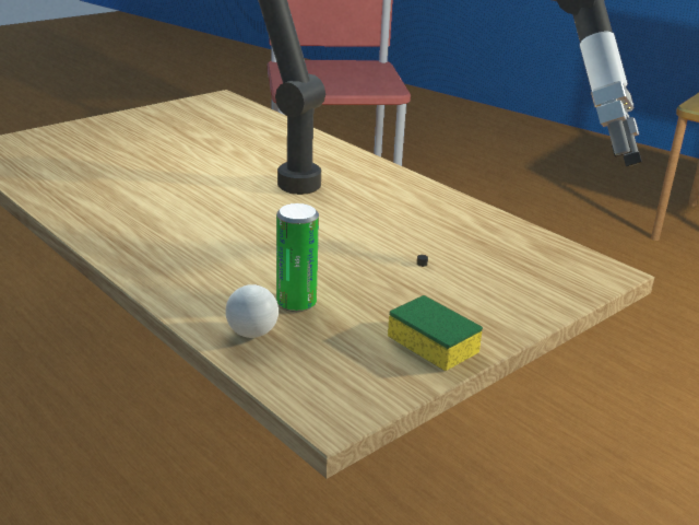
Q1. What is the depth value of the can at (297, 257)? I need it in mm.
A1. 1080

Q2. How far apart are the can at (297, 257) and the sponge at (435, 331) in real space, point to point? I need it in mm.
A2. 197

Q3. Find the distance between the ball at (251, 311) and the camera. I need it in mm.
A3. 1026

